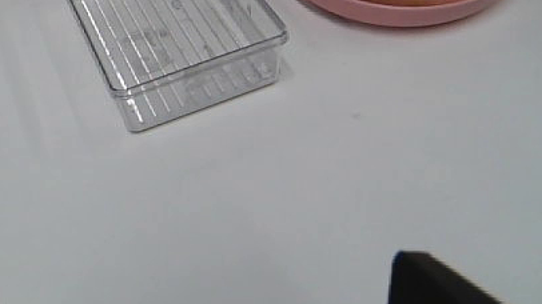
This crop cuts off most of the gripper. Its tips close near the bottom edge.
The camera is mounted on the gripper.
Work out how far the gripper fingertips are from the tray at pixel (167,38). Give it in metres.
0.435 metres.
